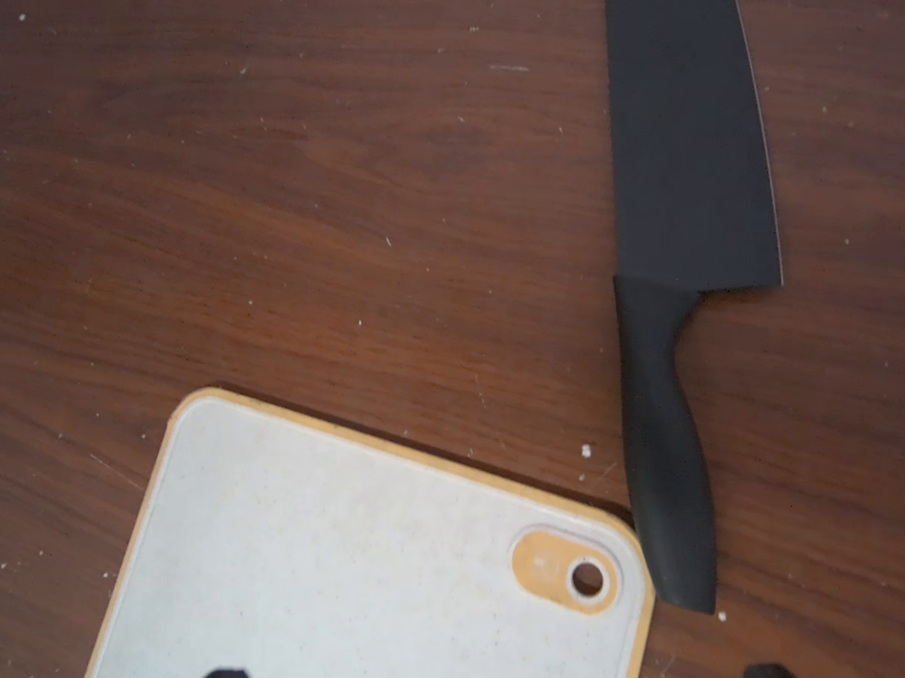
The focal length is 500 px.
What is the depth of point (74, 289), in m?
0.320
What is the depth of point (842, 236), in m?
0.208
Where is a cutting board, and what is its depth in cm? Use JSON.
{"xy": [426, 605], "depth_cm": 22.0}
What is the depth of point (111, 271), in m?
0.314
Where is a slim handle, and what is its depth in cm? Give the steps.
Position in the image: (669, 490)
Opposite edges: (624, 447), (699, 443)
Apparent size = sqrt((699 - 624)^2 + (447 - 443)^2) = 75 px
Actual size ≈ 2.8 cm
Distance = focal length * actual size / apparent size = 500 * 2.8 / 75 = 18.7 cm
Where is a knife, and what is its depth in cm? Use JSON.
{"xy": [690, 146], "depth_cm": 22.9}
